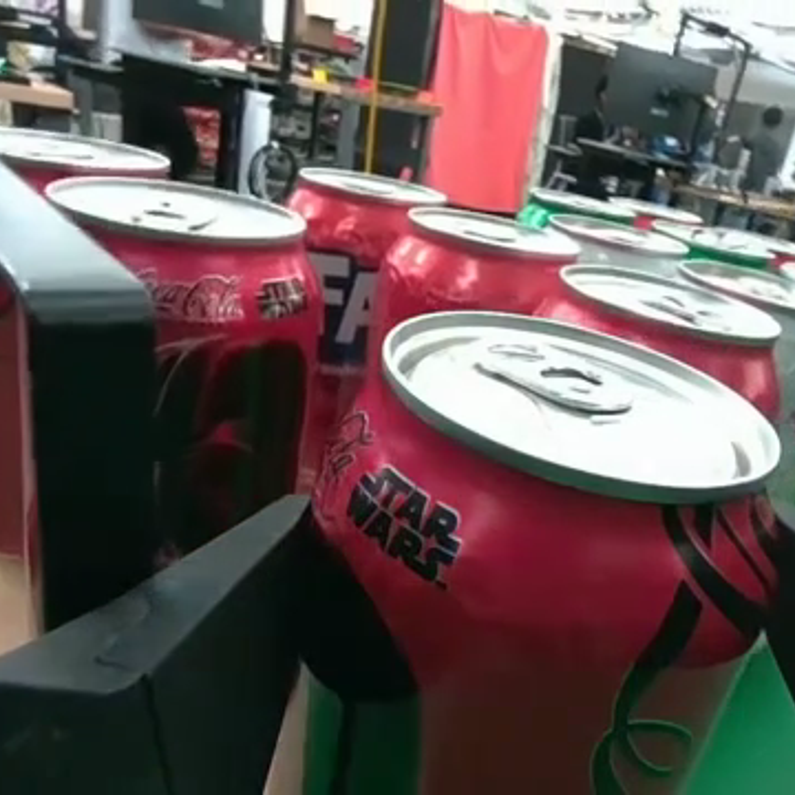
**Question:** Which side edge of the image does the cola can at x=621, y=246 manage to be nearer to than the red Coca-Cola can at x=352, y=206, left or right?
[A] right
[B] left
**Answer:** A

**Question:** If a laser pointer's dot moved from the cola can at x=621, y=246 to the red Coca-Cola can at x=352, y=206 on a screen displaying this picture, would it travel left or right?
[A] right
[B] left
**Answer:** B

